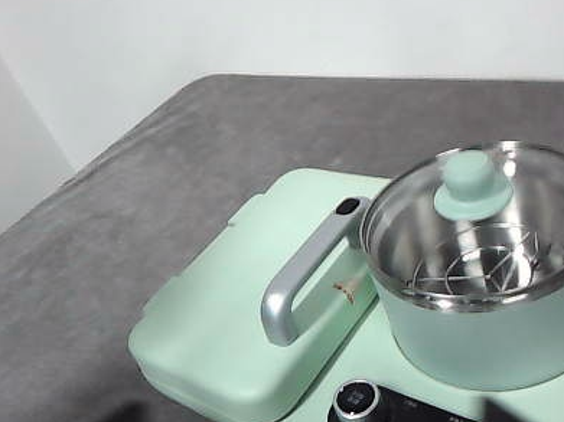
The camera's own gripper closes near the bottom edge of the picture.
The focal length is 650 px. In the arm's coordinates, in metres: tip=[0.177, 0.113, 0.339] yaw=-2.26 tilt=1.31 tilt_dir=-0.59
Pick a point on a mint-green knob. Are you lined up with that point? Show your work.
Mint-green knob: pixel (475, 190)
Spot straight below the gripper: below the picture
Offset right in the picture ≈ 0.061 m
Offset up in the picture ≈ 0.269 m
Picture right, in the arm's axes = (cos(yaw), sin(yaw)) = (cos(-2.26), sin(-2.26)) = (-0.636, -0.772)
Picture up, in the arm's axes = (-sin(yaw), cos(yaw)) = (0.772, -0.636)
Move = offset right × picture right + offset up × picture up = 0.061 × (-0.636, -0.772) + 0.269 × (0.772, -0.636) = (0.169, -0.218) m
Goal = tip + move = (0.177, 0.113) + (0.169, -0.218) = (0.346, -0.105) m
Length of the move = √(0.169² + (-0.218)²) = 0.276 m
Lined up (within 0.02 m)? 0.276 ≥ 0.02, so no
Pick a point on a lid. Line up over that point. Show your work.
Lid: pixel (494, 223)
Spot straight below the gripper: below the picture
Offset right in the picture ≈ 0.068 m
Offset up in the picture ≈ 0.274 m
Picture right, in the arm's axes = (cos(yaw), sin(yaw)) = (cos(-2.26), sin(-2.26)) = (-0.636, -0.772)
Picture up, in the arm's axes = (-sin(yaw), cos(yaw)) = (0.772, -0.636)
Move = offset right × picture right + offset up × picture up = 0.068 × (-0.636, -0.772) + 0.274 × (0.772, -0.636) = (0.168, -0.227) m
Goal = tip + move = (0.177, 0.113) + (0.168, -0.227) = (0.345, -0.114) m
Length of the move = √(0.168² + (-0.227)²) = 0.282 m
Lined up already (within 0.02 m)? 0.282 ≥ 0.02, so no
